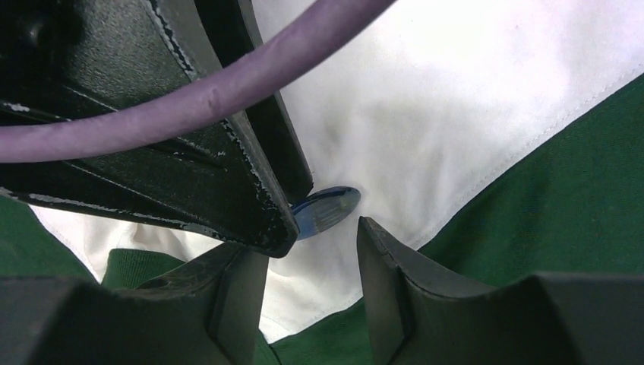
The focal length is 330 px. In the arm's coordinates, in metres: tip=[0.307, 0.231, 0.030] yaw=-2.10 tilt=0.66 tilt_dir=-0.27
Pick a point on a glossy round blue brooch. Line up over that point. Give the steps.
Glossy round blue brooch: at (327, 205)
Where the gripper would land: (315, 218)
Offset right in the picture ≈ 0.006 m
Offset up in the picture ≈ 0.006 m
Picture right, in the arm's axes = (cos(yaw), sin(yaw)) = (cos(-2.10), sin(-2.10)) = (-0.505, -0.863)
Picture up, in the arm's axes = (-sin(yaw), cos(yaw)) = (0.863, -0.505)
Move = offset right × picture right + offset up × picture up = 0.006 × (-0.505, -0.863) + 0.006 × (0.863, -0.505) = (0.002, -0.008) m
Target = tip + move = (0.307, 0.231) + (0.002, -0.008) = (0.309, 0.223) m
Distance to move = √(0.002² + (-0.008)²) = 0.008 m
Lined up before moving (within 0.02 m)? 0.008 < 0.02, so yes
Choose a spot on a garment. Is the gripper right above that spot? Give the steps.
Garment: at (430, 113)
Where the gripper would land: (315, 218)
Offset right in the picture ≈ 0.050 m
Offset up in the picture ≈ 0.048 m
Picture right, in the arm's axes = (cos(yaw), sin(yaw)) = (cos(-2.10), sin(-2.10)) = (-0.505, -0.863)
Picture up, in the arm's axes = (-sin(yaw), cos(yaw)) = (0.863, -0.505)
Move = offset right × picture right + offset up × picture up = 0.050 × (-0.505, -0.863) + 0.048 × (0.863, -0.505) = (0.016, -0.067) m
Target = tip + move = (0.307, 0.231) + (0.016, -0.067) = (0.323, 0.164) m
Distance to move = √(0.016² + (-0.067)²) = 0.069 m
Lined up (within 0.02 m)? 0.069 ≥ 0.02, so no
